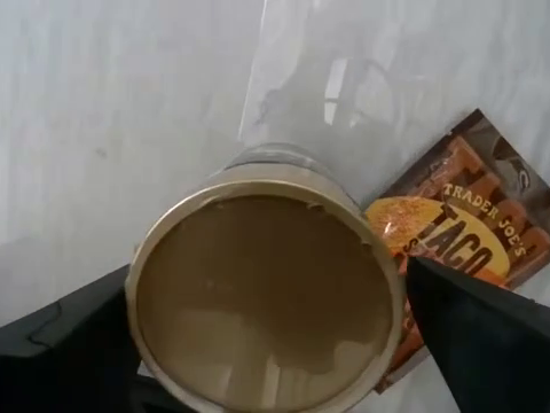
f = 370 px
Operator: Suppose a caption reads 'the taco packet at pixel (457, 246) appears on the right side of the beige-lidded jar at pixel (262, 287)'. Is the caption correct?
Robot: Yes
Operator: If the gripper always grabs whichever remaining object is closest to the camera, would it grab the taco packet at pixel (457, 246) earlier than the beige-lidded jar at pixel (262, 287)?
Robot: No
Operator: If the taco packet at pixel (457, 246) should be pushed toward the beige-lidded jar at pixel (262, 287), do the fingers go on its right or left side in the camera image?
Robot: Right
